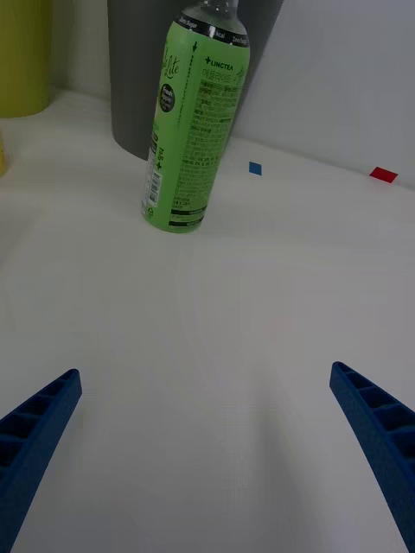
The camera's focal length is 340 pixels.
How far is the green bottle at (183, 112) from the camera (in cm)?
26.6
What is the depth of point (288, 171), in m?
0.52
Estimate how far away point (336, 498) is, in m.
0.19
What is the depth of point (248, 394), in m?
0.22
